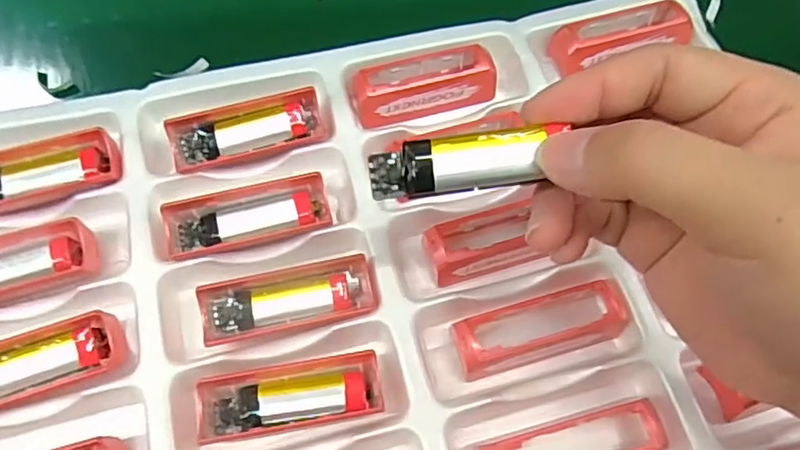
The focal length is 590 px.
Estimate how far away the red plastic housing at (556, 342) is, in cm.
27.3
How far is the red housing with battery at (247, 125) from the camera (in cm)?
31.1
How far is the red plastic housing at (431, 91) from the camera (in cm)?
33.0
